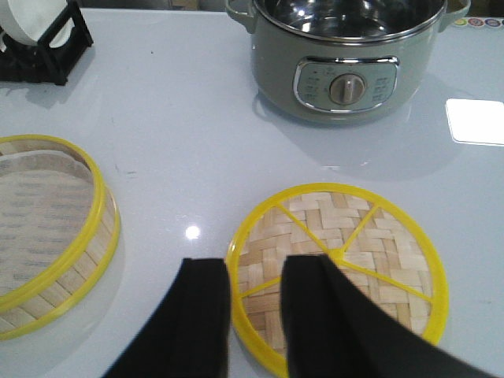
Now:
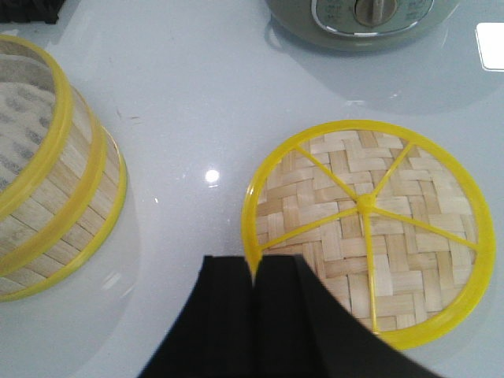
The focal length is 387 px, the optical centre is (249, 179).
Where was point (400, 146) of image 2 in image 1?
[367, 208]
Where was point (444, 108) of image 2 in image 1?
[406, 176]
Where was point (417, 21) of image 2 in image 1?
[382, 102]
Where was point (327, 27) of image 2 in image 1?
[307, 104]
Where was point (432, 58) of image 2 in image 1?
[396, 133]
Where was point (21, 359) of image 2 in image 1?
out of view
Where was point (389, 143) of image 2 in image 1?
[357, 205]
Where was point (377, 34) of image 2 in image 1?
[349, 111]
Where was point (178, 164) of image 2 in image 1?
[168, 216]
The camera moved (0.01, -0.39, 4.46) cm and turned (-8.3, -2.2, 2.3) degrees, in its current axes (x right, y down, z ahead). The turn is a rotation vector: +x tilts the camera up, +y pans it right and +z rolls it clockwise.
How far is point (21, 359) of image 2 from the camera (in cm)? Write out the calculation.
In image 1: out of view, so can't triangulate
Depth by eye ≈ 33.8 cm
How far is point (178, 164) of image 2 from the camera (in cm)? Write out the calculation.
In image 1: (168, 216)
Lens distortion: small
Corrected for the turn = (168, 216) rotated by (8.3, 2.2, -2.3) degrees = (184, 163)
Parallax in x = 184 − 178 = 6 px, too small to triangulate
Depth by eye ≈ 42.1 cm
